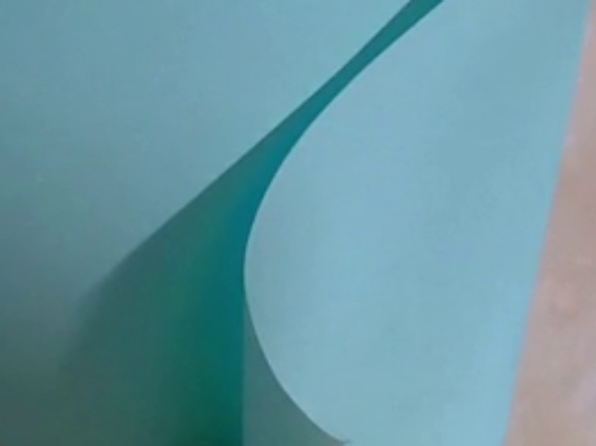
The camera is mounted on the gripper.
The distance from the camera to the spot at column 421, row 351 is 11 centimetres.
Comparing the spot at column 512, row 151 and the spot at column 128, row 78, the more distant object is the spot at column 512, row 151.
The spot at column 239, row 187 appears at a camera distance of 9 centimetres.
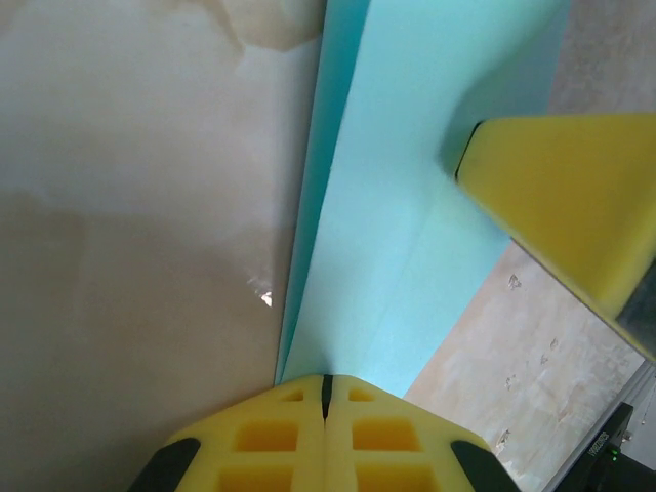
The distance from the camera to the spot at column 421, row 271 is 10 centimetres.
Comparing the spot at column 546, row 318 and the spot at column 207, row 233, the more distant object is the spot at column 546, row 318.
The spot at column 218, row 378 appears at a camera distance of 7 centimetres.
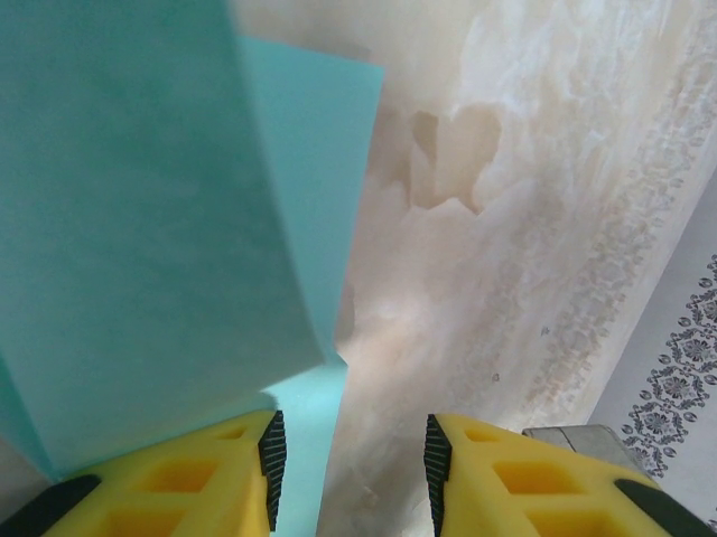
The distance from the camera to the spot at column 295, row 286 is 8 centimetres.
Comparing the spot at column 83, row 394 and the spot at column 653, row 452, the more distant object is the spot at column 653, row 452.
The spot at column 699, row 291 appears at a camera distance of 59 centimetres.
